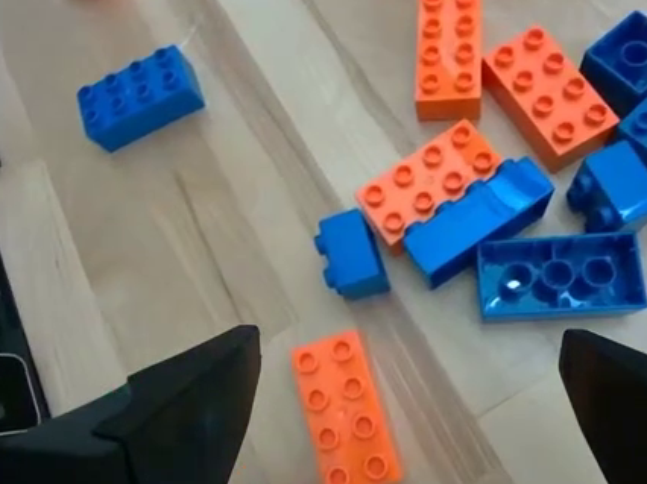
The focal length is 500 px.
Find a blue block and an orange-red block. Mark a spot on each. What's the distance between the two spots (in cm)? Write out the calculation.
Blue block: at (146, 94), depth: about 26.4 cm
Orange-red block: at (450, 8), depth: about 24.6 cm
Difference across the image: about 16.4 cm
Depth difference = 26.4 - 24.6 = 1.8 cm
Distance = sqrt(difference across the image^2 + depth difference^2) = sqrt(16.4^2 + 1.8^2) = 16.5 cm
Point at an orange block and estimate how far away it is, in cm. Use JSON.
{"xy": [565, 119], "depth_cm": 21.9}
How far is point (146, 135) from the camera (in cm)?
28.4
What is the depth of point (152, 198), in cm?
27.2
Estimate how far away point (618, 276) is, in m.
0.201
